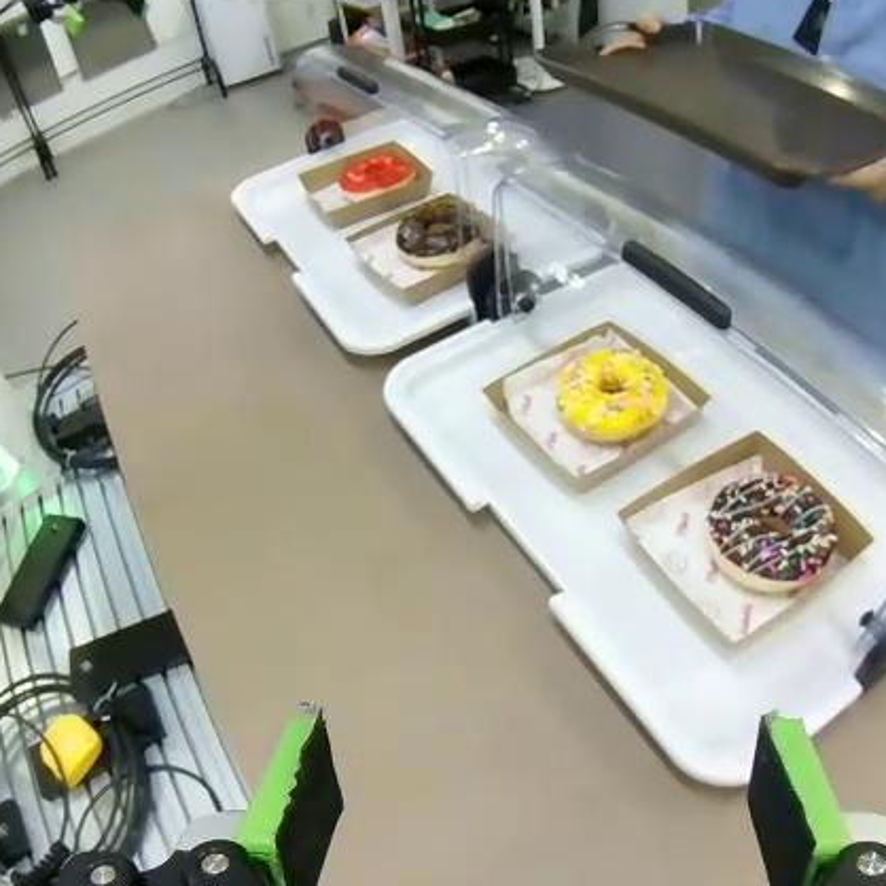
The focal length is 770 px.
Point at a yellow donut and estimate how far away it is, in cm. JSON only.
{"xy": [611, 391], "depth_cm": 64.7}
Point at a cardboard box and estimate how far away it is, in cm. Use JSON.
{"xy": [323, 176], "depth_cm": 92.6}
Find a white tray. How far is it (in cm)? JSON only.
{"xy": [700, 692], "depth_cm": 48.7}
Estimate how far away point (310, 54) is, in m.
0.81
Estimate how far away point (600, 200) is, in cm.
52.3
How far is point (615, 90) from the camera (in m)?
0.70
